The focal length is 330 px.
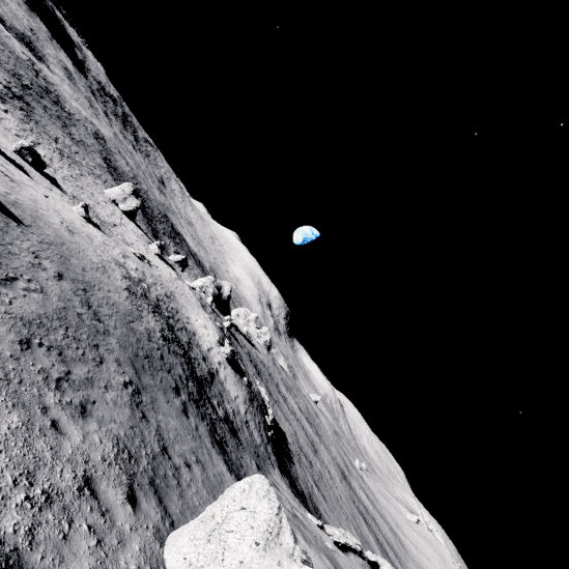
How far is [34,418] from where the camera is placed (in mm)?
6200

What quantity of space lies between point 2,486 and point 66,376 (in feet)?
13.0

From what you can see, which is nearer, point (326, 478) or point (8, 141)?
point (8, 141)

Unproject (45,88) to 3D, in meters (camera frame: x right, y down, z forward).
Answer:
(-47.46, -38.84, 67.57)

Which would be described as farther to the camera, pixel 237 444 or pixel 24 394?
pixel 237 444

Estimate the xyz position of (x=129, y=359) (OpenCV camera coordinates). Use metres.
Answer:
(-5.86, 2.82, 12.76)

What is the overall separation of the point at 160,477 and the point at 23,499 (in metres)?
4.12

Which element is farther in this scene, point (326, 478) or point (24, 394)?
point (326, 478)

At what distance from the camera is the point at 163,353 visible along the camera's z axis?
1759 centimetres

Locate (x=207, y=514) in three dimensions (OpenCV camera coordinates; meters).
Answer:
(-1.53, 4.61, 6.73)

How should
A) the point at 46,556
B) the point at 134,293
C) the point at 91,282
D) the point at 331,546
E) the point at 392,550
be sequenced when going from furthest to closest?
the point at 392,550 > the point at 134,293 > the point at 331,546 > the point at 91,282 > the point at 46,556

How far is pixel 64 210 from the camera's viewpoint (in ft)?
84.9

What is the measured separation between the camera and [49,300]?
409 inches

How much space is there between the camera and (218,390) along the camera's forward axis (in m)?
25.3

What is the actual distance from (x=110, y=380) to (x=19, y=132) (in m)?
47.7

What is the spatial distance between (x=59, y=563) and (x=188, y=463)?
6.52 meters

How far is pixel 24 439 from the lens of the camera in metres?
5.58

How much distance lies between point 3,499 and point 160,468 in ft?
15.4

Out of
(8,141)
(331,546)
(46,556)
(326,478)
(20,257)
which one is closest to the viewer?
(46,556)

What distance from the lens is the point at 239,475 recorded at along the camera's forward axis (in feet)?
48.5

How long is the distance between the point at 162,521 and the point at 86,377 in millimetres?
4217

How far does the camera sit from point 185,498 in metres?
8.72

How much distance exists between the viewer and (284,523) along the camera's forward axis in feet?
21.7
